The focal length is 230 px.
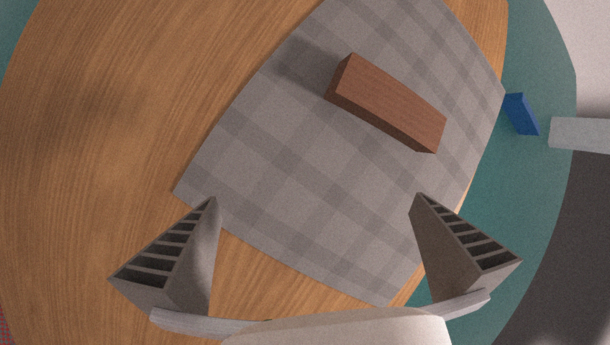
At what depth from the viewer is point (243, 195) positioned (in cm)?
18.4

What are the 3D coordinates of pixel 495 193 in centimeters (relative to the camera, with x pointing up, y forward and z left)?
(-17.8, 149.5, -160.5)

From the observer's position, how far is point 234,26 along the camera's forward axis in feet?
0.538

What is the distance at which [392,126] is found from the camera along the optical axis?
0.582ft

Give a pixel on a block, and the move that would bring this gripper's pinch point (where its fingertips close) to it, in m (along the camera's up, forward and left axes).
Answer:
[385, 104], offset (0.070, 0.061, -0.057)

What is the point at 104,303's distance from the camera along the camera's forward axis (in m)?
0.164

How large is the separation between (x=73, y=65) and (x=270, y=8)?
0.202 m

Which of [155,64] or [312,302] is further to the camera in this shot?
[312,302]

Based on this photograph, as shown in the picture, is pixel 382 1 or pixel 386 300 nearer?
pixel 382 1

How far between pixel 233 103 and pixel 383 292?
0.249m

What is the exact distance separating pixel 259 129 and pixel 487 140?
0.288 metres

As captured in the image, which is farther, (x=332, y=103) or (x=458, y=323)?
(x=458, y=323)

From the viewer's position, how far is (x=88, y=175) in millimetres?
149

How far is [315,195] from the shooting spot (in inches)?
7.78

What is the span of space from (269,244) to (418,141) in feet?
0.509

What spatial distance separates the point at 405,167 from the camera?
215mm

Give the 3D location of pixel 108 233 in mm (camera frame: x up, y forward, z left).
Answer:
(-57, 160, 185)

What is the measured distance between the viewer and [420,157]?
218mm
